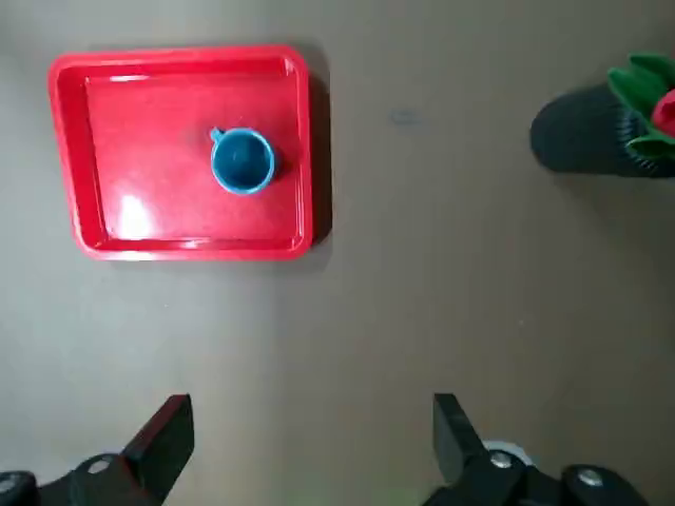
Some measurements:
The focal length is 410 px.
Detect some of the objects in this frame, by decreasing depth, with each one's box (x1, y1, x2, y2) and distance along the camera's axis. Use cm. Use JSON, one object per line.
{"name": "red tray", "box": [49, 46, 312, 259], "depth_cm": 54.6}
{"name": "blue cup", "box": [210, 128, 275, 195], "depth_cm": 53.8}
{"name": "dark vase", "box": [531, 84, 675, 178], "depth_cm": 37.6}

